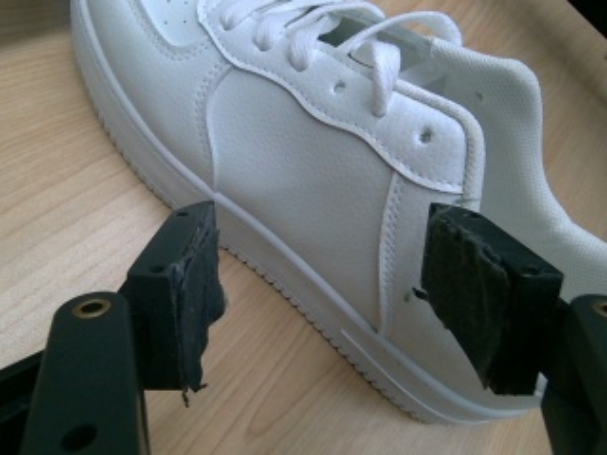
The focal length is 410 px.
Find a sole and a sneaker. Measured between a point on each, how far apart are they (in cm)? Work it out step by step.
Sole: pixel (404, 383), depth ≈ 16.4 cm
Sneaker: pixel (287, 109), depth ≈ 13.7 cm
Offset in the image plane ≈ 11.2 cm
Depth offset = 16.4 − 13.7 = 2.7 cm
Total distance = √(offset in the image plane² + depth offset²) = √(11.2² + 2.7²) = 11.5 cm
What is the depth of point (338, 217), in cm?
13.7
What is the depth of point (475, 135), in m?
0.11
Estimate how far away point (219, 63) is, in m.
0.14
